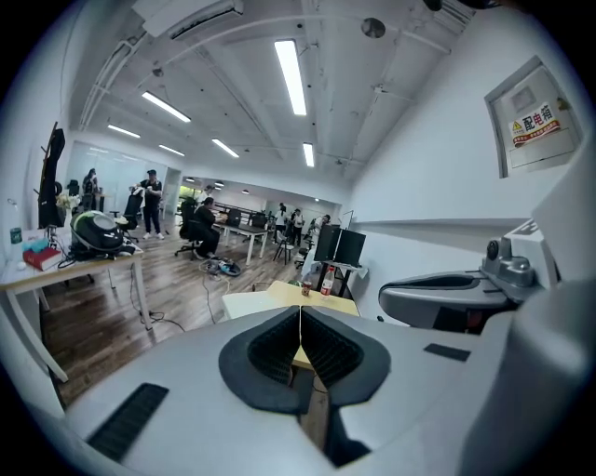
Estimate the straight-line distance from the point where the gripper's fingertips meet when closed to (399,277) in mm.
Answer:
1635

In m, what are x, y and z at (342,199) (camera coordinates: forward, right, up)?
(4.810, 1.542, 1.338)

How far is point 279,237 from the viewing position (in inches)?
143.19

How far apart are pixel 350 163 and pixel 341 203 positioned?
1507mm

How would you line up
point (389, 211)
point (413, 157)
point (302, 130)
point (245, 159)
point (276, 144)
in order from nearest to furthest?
point (413, 157) → point (389, 211) → point (302, 130) → point (276, 144) → point (245, 159)

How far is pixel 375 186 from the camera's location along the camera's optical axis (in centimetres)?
231.8

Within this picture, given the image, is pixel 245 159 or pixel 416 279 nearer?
pixel 416 279

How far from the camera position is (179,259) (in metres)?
2.174

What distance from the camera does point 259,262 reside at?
10.698 ft

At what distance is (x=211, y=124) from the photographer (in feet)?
11.025

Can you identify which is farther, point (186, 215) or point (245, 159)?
point (245, 159)

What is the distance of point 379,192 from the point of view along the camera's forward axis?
6.833 feet

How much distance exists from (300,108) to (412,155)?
1666 millimetres

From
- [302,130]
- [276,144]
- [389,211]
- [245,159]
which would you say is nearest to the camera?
[389,211]

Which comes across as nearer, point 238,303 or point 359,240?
point 238,303

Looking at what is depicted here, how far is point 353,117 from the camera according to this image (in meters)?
2.076

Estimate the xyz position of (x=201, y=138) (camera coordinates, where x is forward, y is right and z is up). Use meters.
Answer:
(4.220, -3.826, 3.905)

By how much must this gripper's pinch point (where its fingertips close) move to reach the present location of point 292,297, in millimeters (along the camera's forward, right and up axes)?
(773, -47, -343)

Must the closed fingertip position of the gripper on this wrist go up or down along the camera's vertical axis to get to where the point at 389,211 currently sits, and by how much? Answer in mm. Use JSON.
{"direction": "up", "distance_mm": 381}

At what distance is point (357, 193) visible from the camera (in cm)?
369.3

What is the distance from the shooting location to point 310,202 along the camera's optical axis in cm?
529.1

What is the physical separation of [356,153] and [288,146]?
221.2 cm

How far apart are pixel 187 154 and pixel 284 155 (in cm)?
473.6

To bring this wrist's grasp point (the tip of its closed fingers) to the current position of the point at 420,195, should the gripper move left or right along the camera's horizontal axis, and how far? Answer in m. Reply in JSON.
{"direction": "right", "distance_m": 1.117}

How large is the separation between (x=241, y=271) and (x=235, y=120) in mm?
4126

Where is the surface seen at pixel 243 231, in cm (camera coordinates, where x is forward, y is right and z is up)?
(278.2, -113.6, 12.0)

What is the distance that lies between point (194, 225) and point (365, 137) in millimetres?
3741
